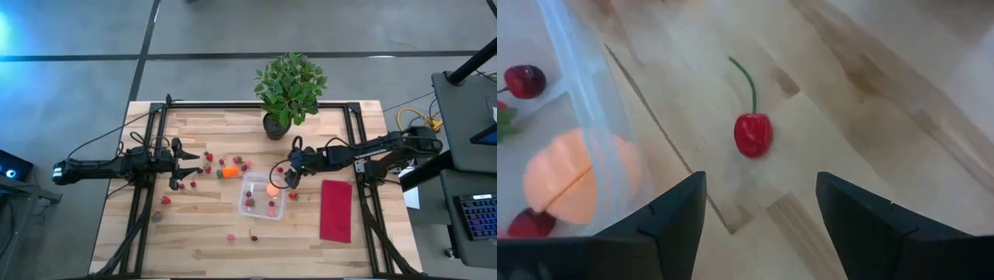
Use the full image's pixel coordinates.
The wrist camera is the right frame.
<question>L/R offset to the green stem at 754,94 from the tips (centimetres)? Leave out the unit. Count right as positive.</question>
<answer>-0.4</answer>
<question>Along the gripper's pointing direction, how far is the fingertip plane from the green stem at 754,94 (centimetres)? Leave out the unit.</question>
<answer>6.6</answer>
